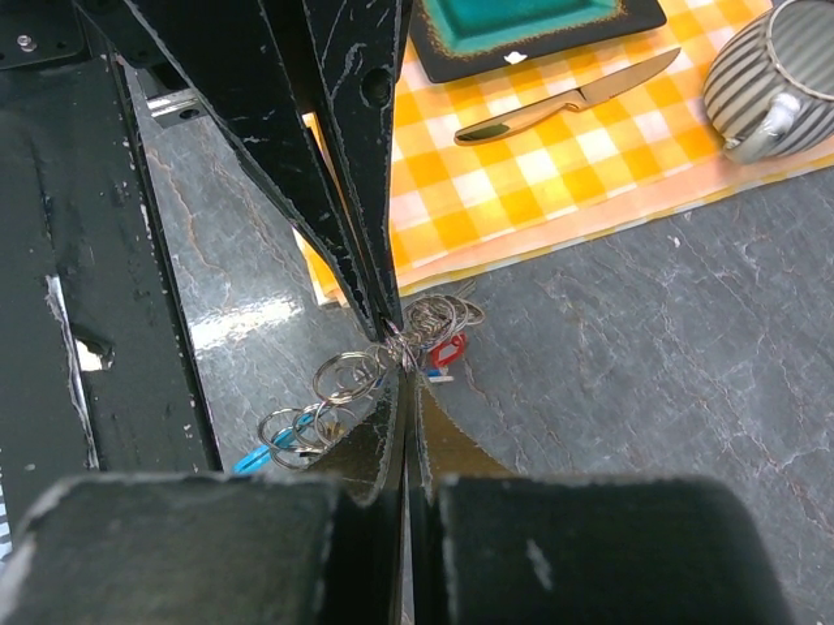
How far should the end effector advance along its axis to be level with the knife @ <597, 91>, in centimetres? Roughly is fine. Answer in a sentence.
The along-axis distance from the fingertips to the knife @ <597, 91> works out to 31cm.
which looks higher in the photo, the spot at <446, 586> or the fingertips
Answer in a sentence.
The fingertips are higher in the photo.
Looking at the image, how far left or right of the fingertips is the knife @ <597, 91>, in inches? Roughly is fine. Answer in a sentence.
To line the gripper up with the knife @ <597, 91>, it needs to move 6in right.
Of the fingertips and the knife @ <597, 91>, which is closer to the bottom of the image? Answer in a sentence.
The fingertips are closer to the bottom edge than the knife @ <597, 91>.
